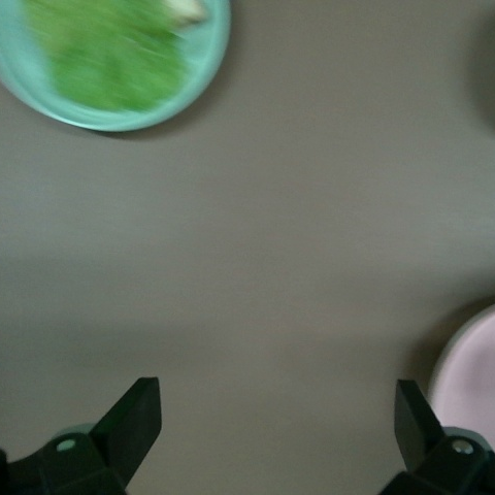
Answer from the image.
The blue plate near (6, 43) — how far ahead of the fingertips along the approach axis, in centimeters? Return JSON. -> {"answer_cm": 18.5}
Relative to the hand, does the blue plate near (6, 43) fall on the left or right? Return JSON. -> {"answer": "left"}
